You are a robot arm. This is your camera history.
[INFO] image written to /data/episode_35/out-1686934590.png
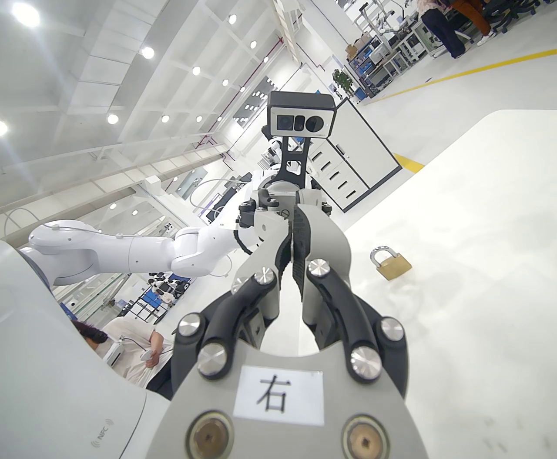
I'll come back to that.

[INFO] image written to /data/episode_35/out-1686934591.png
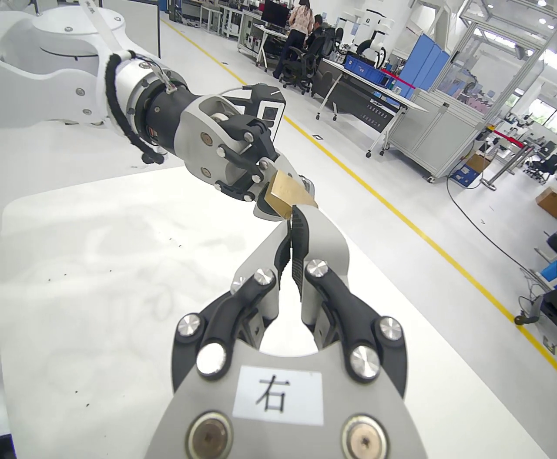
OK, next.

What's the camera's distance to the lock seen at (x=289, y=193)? 18 cm
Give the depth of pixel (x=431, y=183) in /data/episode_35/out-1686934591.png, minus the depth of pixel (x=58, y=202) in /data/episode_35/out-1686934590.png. -92 cm
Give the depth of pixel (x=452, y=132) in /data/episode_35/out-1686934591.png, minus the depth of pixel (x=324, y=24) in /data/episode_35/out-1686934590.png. -214 cm
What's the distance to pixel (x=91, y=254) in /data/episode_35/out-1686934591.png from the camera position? 32 cm
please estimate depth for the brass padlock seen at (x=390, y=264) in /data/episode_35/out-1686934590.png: 33 cm
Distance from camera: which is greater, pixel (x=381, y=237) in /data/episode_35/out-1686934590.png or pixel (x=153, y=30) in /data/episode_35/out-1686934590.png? pixel (x=153, y=30) in /data/episode_35/out-1686934590.png
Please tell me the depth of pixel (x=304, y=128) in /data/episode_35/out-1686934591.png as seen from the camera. 284 cm
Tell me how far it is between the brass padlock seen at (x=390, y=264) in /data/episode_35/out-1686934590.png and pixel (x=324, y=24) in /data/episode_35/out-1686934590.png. 637 cm
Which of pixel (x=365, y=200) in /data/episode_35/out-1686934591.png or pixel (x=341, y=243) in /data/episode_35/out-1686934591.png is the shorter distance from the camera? pixel (x=341, y=243) in /data/episode_35/out-1686934591.png
